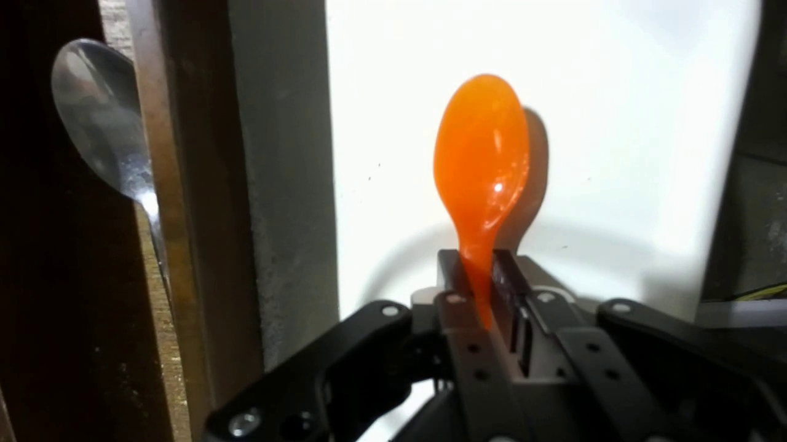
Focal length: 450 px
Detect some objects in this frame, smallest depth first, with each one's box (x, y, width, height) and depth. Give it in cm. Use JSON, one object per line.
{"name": "metal spoon", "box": [51, 39, 119, 259], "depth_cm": 15.4}
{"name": "white tray", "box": [326, 0, 433, 320], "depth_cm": 16.9}

